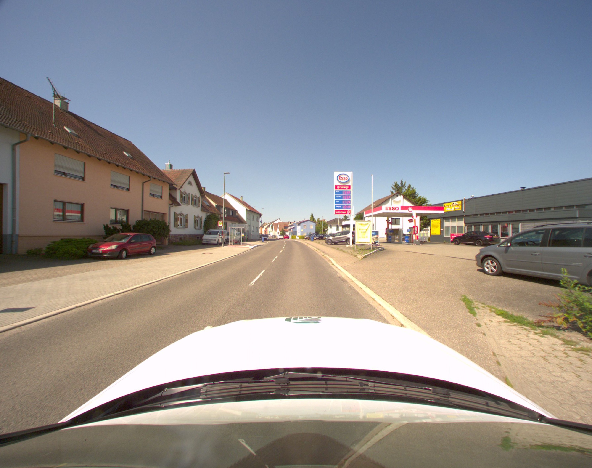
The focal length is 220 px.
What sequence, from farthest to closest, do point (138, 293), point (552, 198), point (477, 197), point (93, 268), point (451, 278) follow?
point (477, 197), point (552, 198), point (93, 268), point (451, 278), point (138, 293)

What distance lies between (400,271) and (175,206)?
25209 millimetres

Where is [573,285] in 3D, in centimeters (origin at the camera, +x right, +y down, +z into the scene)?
(414, 79, 335)

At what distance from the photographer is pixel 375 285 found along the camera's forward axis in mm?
6266

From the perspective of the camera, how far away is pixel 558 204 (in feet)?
68.8

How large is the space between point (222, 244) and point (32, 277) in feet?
70.6

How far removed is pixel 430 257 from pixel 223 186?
20960 mm

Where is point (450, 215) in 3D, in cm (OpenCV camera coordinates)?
(2224, -248, 3288)

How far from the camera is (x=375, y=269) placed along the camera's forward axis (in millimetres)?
8902

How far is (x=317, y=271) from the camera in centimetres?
892

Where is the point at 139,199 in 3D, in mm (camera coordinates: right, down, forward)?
(-14633, -2986, 20210)

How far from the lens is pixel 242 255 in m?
16.4

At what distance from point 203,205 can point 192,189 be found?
13.3 feet

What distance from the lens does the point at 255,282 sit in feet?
23.3

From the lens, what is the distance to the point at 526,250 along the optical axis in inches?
249

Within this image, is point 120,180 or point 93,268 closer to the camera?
point 93,268

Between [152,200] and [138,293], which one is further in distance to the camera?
[152,200]

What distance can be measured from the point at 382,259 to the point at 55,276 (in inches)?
541

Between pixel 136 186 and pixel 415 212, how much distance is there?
1182 inches

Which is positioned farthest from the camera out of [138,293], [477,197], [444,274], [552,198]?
[477,197]

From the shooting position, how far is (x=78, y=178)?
15.4 metres

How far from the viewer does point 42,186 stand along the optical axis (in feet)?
42.7

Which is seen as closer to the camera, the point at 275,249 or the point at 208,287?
the point at 208,287
